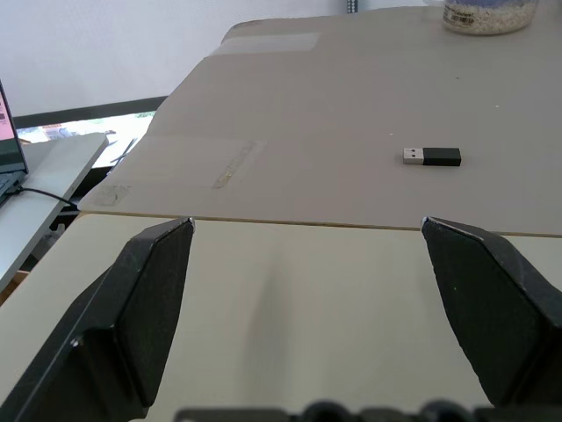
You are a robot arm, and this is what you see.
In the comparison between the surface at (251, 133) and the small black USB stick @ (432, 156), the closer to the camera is the small black USB stick @ (432, 156).
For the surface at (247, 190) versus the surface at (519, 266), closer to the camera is the surface at (519, 266).
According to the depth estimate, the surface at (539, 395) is 6.2 centimetres from the camera.
